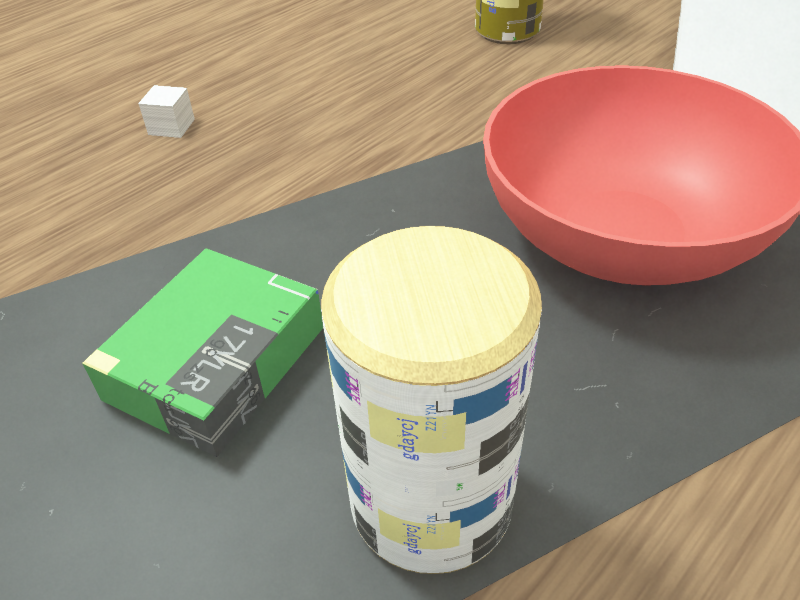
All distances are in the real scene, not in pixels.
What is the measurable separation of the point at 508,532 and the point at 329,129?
0.315 metres

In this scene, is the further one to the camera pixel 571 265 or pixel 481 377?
pixel 571 265

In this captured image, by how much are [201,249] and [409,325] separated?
9.71 inches

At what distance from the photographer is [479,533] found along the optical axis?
26.9cm

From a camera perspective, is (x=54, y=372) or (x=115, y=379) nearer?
(x=115, y=379)

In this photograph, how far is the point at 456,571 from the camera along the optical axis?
0.940ft

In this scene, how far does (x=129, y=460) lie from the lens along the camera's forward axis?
0.327 m

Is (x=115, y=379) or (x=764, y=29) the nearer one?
(x=115, y=379)

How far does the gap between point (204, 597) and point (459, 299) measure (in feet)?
0.520

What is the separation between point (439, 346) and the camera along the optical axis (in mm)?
206

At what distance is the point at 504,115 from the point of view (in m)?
0.419

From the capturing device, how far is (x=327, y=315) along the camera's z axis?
219 mm

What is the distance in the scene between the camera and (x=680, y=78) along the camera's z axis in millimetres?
435

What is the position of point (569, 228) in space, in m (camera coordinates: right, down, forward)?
(0.077, -0.033, 0.340)

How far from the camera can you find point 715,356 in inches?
14.11

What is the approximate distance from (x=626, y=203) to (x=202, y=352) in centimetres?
25.7

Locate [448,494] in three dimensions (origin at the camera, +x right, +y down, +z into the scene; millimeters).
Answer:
(16, 63, 242)

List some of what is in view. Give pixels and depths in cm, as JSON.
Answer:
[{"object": "can", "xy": [431, 390], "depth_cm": 20.4}, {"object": "box", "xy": [207, 349], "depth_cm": 33.3}]
